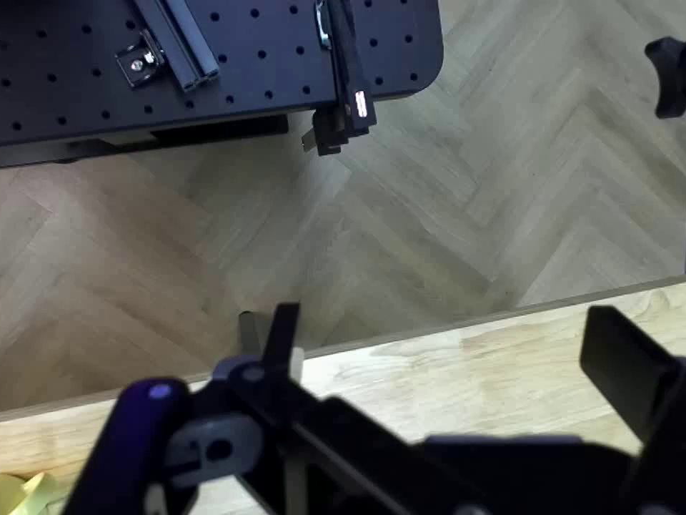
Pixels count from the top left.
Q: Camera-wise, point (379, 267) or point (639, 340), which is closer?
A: point (639, 340)
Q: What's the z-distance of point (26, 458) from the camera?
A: 474 millimetres
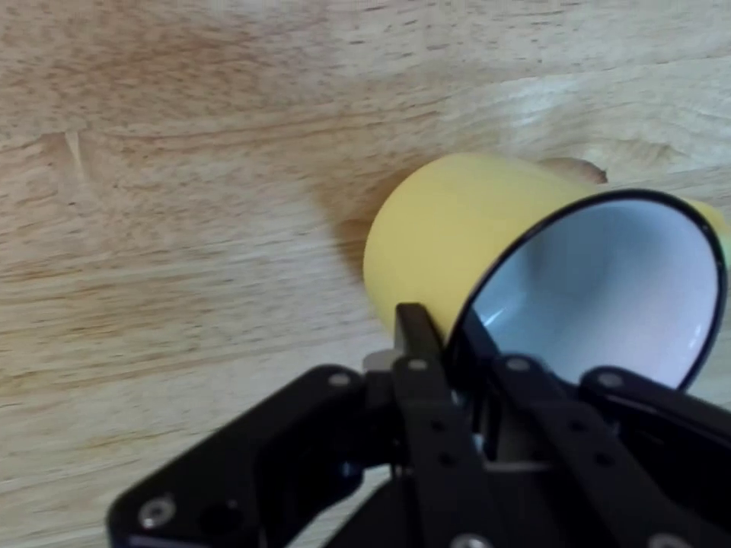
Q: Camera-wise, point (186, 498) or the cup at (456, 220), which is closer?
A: point (186, 498)
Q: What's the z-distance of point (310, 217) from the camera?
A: 235 millimetres
